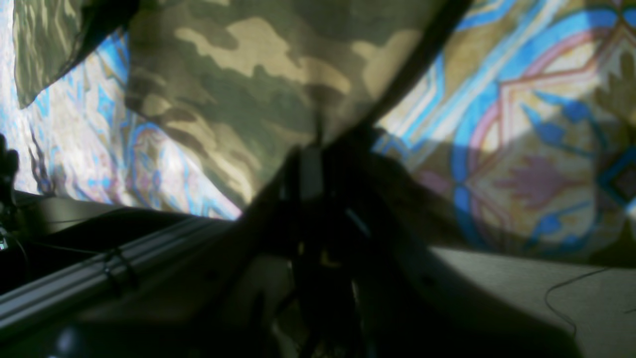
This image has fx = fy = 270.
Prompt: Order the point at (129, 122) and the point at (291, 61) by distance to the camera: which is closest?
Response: the point at (291, 61)

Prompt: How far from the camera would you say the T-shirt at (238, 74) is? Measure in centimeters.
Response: 12.2 cm

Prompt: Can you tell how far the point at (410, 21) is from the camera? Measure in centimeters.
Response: 8.4 cm

